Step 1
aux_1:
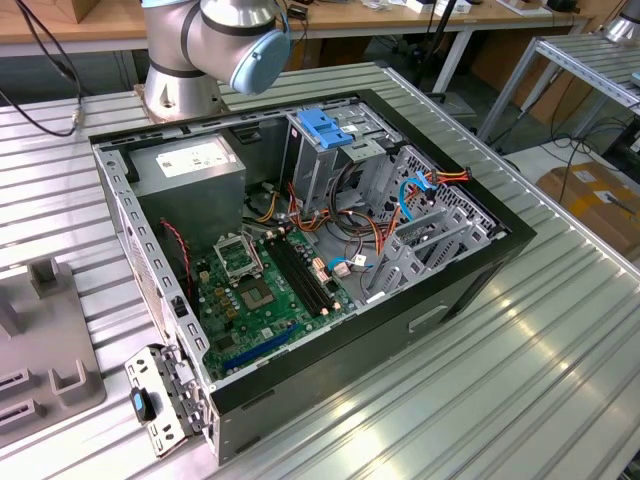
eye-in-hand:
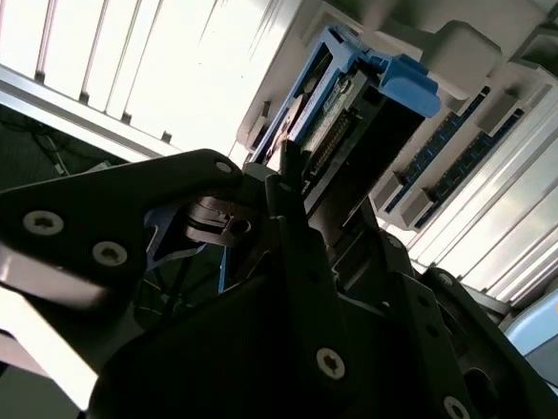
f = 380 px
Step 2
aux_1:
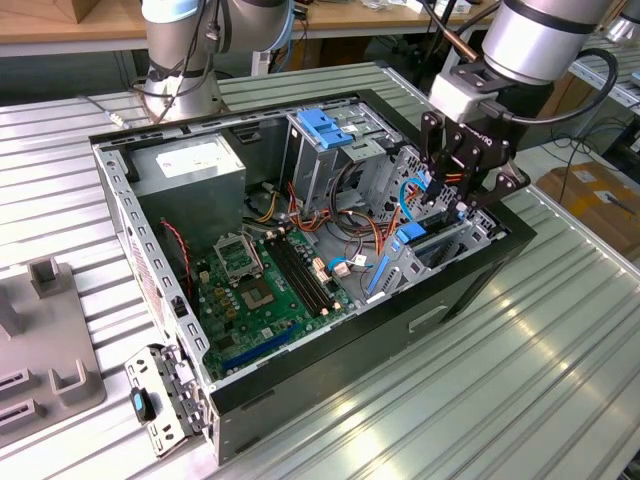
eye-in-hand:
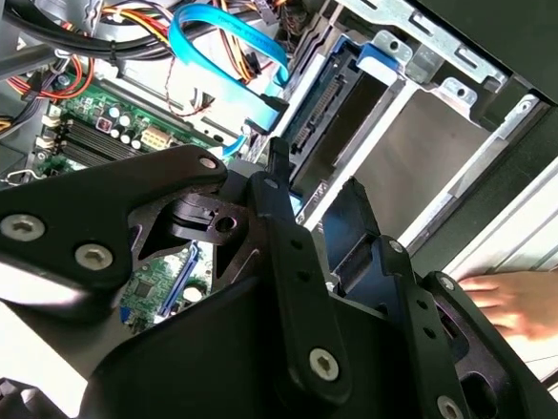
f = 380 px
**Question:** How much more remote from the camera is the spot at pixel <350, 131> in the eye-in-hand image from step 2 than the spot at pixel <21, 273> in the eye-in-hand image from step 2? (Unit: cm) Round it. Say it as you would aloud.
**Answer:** eleven centimetres

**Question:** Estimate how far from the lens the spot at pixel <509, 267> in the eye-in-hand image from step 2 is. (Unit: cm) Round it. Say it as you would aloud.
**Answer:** forty-one centimetres

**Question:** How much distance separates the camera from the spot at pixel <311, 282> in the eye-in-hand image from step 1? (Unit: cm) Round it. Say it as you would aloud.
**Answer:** eight centimetres

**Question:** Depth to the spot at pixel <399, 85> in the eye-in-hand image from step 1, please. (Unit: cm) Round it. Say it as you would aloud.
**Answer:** eleven centimetres

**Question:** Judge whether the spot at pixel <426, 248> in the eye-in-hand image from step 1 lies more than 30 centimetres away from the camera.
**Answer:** yes

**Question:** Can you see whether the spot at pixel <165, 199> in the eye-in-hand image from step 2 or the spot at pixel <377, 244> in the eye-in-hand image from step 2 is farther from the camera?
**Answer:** the spot at pixel <377, 244> in the eye-in-hand image from step 2

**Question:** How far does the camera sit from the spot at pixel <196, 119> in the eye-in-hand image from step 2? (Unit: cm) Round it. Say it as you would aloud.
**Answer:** thirty-one centimetres

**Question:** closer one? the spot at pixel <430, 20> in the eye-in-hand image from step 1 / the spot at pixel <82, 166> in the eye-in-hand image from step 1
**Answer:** the spot at pixel <430, 20> in the eye-in-hand image from step 1

